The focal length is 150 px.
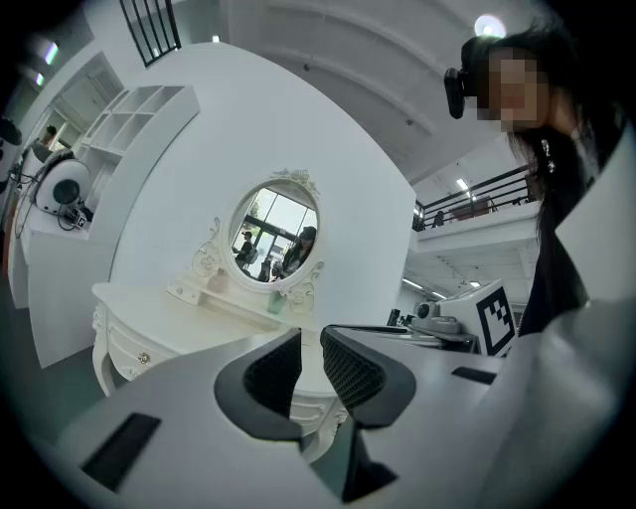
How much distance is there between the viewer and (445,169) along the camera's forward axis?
318.6 cm

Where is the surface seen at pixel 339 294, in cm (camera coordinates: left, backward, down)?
(-12.7, -81.5, 23.2)

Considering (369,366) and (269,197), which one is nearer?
(369,366)

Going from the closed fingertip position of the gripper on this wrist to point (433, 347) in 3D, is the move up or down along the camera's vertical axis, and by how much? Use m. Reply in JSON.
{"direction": "down", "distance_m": 0.027}

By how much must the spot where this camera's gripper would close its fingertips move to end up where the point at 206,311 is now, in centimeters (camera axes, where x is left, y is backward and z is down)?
(48.5, -42.7, 19.9)

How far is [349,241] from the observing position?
2.807ft

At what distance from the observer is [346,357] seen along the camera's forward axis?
80 millimetres

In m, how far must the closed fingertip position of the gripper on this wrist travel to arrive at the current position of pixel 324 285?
0.69

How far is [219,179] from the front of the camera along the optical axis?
699mm

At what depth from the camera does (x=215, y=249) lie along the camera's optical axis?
2.153 feet

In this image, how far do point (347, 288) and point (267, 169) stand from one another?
812mm

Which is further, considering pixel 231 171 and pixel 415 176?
pixel 415 176

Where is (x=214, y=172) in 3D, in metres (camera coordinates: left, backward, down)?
(0.586, -0.696, -0.463)

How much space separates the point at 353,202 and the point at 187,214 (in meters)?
0.96

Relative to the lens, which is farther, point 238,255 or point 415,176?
point 415,176

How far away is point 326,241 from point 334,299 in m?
0.33

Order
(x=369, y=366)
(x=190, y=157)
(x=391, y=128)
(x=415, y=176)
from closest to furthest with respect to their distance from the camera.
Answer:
(x=369, y=366)
(x=190, y=157)
(x=391, y=128)
(x=415, y=176)

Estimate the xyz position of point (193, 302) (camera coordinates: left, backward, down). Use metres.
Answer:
(0.528, -0.517, 0.212)

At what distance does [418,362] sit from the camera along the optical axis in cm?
5.4

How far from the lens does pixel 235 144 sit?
733mm

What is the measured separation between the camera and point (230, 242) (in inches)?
27.35

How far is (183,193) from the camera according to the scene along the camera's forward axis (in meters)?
0.65

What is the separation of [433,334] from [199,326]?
0.67 metres

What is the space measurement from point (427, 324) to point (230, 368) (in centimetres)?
17.4

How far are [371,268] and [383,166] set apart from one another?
0.81 m

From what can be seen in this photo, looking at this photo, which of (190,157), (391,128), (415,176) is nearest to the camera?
(190,157)

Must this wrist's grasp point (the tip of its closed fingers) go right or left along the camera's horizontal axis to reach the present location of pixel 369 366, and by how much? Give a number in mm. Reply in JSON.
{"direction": "right", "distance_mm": 18}
